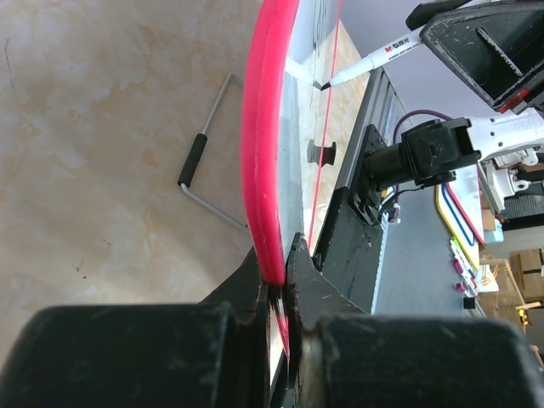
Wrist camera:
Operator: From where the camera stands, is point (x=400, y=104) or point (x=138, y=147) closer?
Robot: Point (x=138, y=147), by the look of it.
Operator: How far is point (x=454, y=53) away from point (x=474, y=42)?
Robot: About 1.3 centimetres, straight-line.
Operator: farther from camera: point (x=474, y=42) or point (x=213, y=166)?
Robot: Probably point (x=213, y=166).
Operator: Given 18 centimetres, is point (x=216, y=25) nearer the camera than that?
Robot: No
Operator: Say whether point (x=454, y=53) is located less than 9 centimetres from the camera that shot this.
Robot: No
